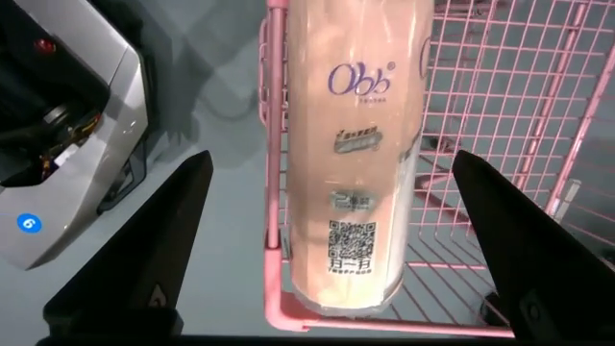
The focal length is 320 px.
Question: Say the depth of pixel (x=275, y=282). Measure in centimetres. Just the number.
Answer: 23.6

Question: i need the depth for pixel (x=26, y=184)
Measure in centimetres. Just the number.
Answer: 70.7

Question: Along the viewing direction, how far away is pixel (x=399, y=77), in centimetres? Just the number.
Answer: 15.0

Question: Figure out the depth difference between pixel (x=250, y=309) and the closer pixel (x=410, y=173)
Measure in centimetres. Just the number.
Answer: 97.2

Question: Is it pixel (x=419, y=72) or pixel (x=243, y=214) that's farther from the camera?
Answer: pixel (x=243, y=214)

